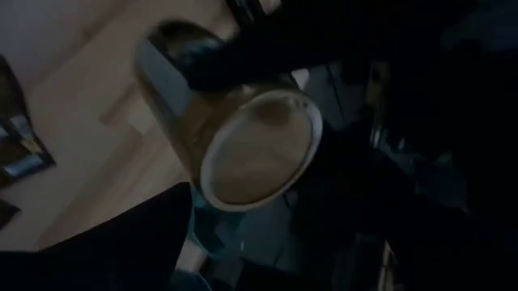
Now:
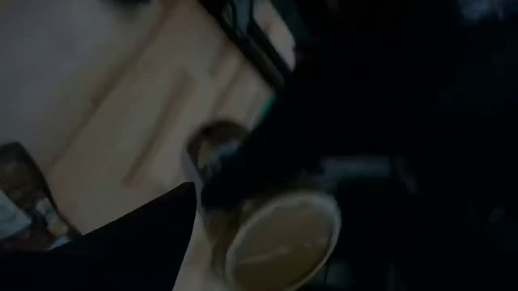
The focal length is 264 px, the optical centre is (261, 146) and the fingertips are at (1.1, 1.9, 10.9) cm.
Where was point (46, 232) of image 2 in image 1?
[19, 145]
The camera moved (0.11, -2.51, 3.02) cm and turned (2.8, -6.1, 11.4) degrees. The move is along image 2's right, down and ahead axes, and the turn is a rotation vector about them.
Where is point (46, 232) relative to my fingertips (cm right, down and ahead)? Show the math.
Same point in image 1: (19, 145)
Lens distortion: small
With the camera's turn undone = (19, 145) rotated by (-2.8, 6.1, -11.4) degrees = (70, 199)
Shift in y = 199 - 232 = -33 px
Pixels from centre = 199 - 146 = 53 px
Depth = (focal length * move down - pixels from centre * move ahead) / shift = (264 * (-2.51) - 53 * 3.02) / (-33) = (-662.64 - 160.06) / (-33) = -822.7 / (-33) = 24.9 cm
Right of the camera ~ -20.5 cm
Down from the camera ~ 8.2 cm
Offset = (right, down, depth) - fingertips = (-20.5, 8.2, 24.9) - (1.1, 1.9, 10.9) = (-21.6, 6.3, 14.0) cm
If I closed now, would that point be between the fingertips? no
